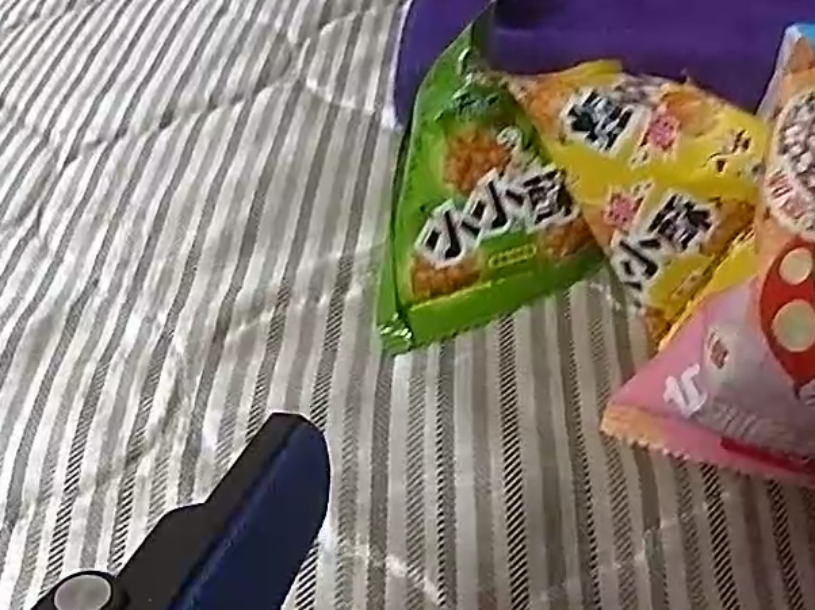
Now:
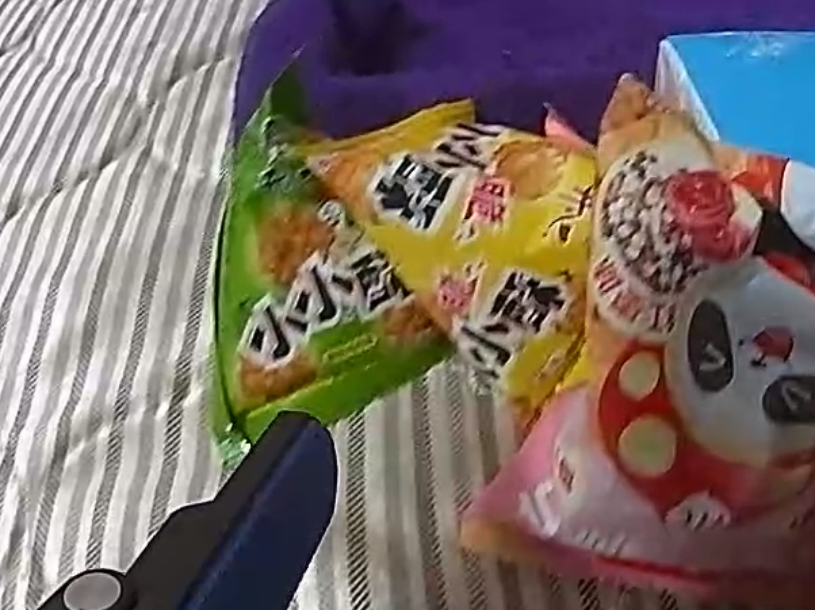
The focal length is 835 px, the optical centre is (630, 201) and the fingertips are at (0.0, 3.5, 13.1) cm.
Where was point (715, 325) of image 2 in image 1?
out of view
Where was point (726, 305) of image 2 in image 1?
out of view
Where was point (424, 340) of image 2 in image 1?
[576, 256]
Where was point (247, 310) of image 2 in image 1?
[426, 213]
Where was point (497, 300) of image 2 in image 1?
[656, 219]
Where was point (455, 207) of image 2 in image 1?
[633, 136]
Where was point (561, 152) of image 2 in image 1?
[718, 102]
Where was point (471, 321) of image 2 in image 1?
[630, 236]
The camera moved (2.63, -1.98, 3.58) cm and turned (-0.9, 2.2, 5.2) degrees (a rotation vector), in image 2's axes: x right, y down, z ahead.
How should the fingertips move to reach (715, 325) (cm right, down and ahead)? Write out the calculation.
Same point in image 1: out of view, so can't triangulate
Depth: about 13.6 cm
Right of the camera = (x - centre x) * depth / focal length = (715 - 630) * 13.6 / 835 = 1.4 cm
Down from the camera = (y - centre y) * depth / focal length = (325 - 201) * 13.6 / 835 = 2.0 cm
From the fingertips = (right, down, depth) - fingertips = (1.4, 2.0, 13.6) - (0.0, 3.5, 13.1) = (1.4, -1.5, 0.5) cm
Would closing now pinch that exact spot? maybe
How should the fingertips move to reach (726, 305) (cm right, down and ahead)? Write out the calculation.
Same point in image 1: out of view, so can't triangulate
Depth: about 13.7 cm
Right of the camera = (x - centre x) * depth / focal length = (726 - 630) * 13.7 / 835 = 1.6 cm
Down from the camera = (y - centre y) * depth / focal length = (305 - 201) * 13.7 / 835 = 1.7 cm
From the fingertips = (right, down, depth) - fingertips = (1.6, 1.7, 13.7) - (0.0, 3.5, 13.1) = (1.6, -1.8, 0.6) cm
Would closing now pinch that exact spot? maybe
